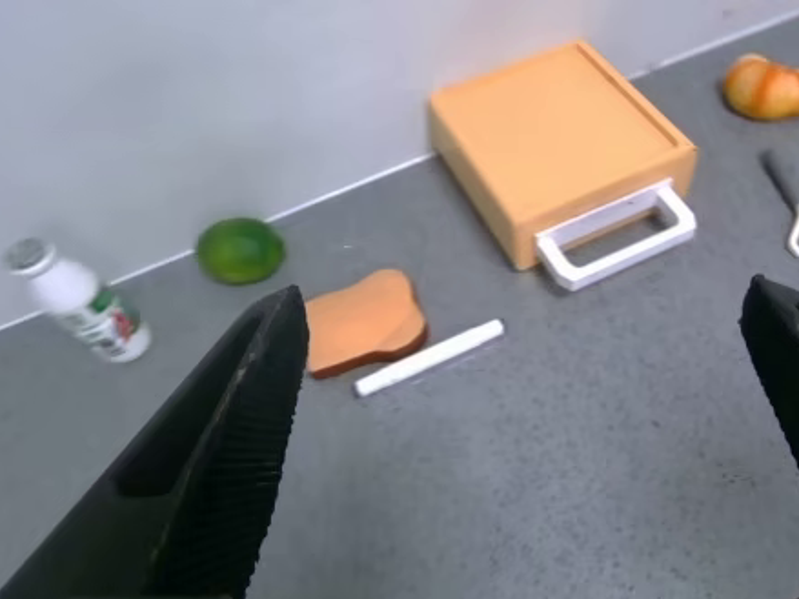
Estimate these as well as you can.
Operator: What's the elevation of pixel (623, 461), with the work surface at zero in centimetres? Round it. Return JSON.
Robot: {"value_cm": 0}
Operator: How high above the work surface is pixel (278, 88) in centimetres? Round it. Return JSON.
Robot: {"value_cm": 14}
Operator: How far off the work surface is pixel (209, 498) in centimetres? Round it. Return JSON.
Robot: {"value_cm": 40}
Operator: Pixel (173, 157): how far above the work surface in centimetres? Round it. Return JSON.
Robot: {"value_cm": 11}
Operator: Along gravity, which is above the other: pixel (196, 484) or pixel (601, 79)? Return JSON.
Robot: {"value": "pixel (196, 484)"}
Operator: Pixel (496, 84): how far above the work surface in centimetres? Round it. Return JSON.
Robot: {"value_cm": 7}
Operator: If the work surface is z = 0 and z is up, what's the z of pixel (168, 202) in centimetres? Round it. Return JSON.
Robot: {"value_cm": 7}
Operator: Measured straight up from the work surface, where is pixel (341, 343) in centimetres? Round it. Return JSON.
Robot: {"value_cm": 2}
